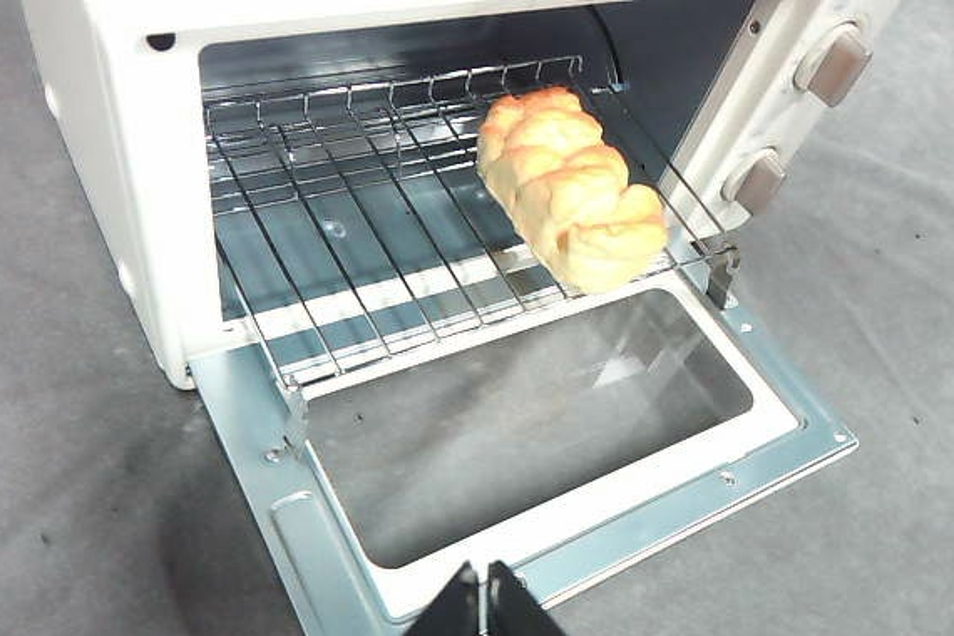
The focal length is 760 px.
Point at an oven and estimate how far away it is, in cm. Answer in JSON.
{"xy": [429, 409], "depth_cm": 39.6}
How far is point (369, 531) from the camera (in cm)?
35.2
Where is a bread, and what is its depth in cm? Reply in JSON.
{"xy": [593, 226], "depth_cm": 33.4}
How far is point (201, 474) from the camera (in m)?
0.350
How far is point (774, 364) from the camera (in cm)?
43.5
